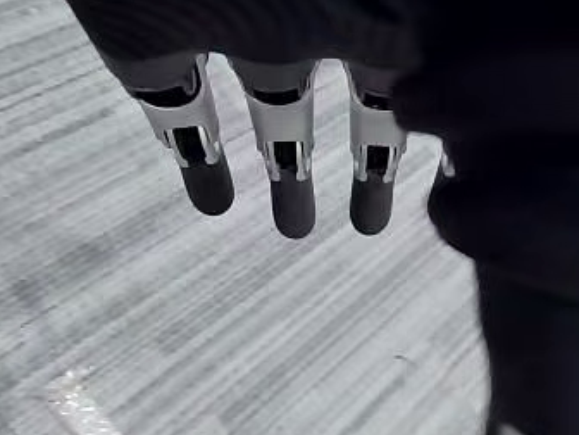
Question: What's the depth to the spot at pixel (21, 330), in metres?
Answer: 0.590 m

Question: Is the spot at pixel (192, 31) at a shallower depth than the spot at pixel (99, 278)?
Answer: yes

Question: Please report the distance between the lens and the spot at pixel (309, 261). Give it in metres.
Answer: 0.720 m

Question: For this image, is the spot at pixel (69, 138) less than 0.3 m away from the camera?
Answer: no

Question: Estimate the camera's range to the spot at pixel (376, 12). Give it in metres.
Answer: 0.065 m

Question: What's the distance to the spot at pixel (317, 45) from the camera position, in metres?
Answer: 0.079 m

